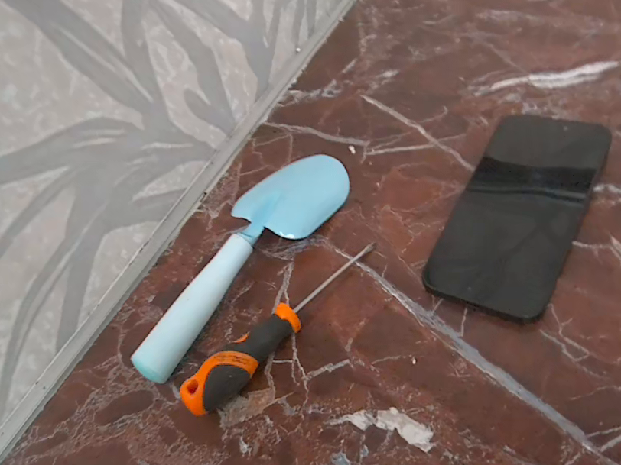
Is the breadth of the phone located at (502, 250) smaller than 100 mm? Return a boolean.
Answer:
True
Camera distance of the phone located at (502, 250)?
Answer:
304 mm.
